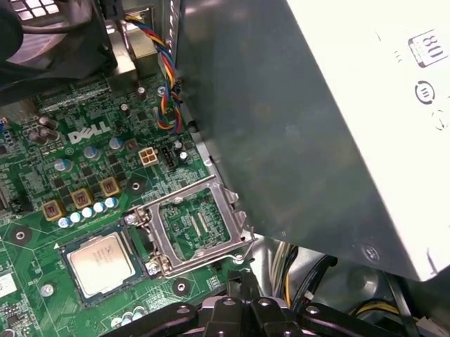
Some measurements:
Please identify which of the black fan and the green motherboard is nearest the camera. The black fan
Does the chip at (81,198) have a width larger than 30 mm? No
